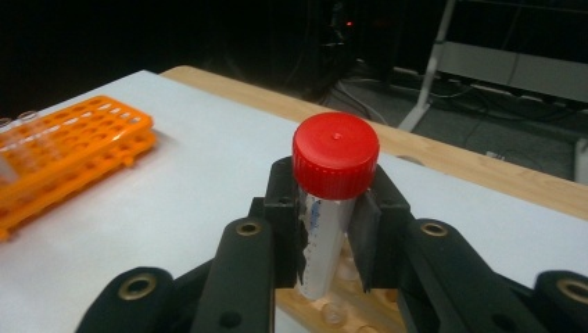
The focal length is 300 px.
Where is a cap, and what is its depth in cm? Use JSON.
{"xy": [336, 146], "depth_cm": 7.2}
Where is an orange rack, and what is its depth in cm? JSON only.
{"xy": [61, 151], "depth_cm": 32.9}
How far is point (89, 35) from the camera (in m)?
1.048
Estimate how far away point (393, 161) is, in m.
0.390
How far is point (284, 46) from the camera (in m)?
1.519
